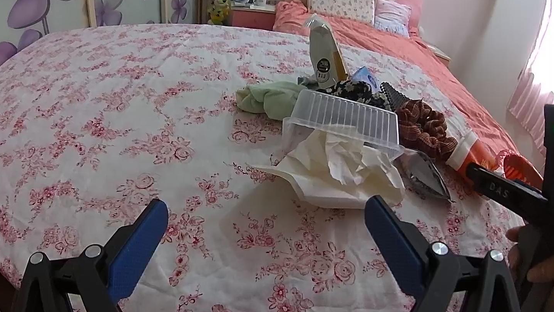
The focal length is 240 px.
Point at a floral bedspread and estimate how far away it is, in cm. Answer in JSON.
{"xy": [94, 123], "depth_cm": 21.8}
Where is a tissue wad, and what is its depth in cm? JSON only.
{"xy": [331, 170], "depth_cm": 14.4}
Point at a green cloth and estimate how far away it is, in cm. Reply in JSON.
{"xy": [275, 99], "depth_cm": 24.2}
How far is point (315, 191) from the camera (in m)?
0.145
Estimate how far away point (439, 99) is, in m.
0.389
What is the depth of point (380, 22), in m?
1.975
